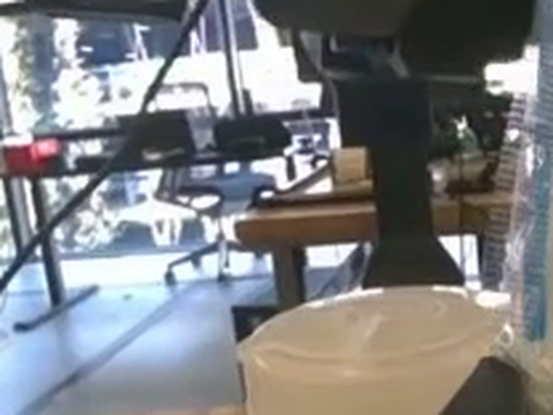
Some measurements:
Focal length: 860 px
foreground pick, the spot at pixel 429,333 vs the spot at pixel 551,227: The spot at pixel 551,227.
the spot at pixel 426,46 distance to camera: 21.0 cm.
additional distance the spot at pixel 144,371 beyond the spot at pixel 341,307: 344.7 cm.
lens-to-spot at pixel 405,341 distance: 29.0 cm.
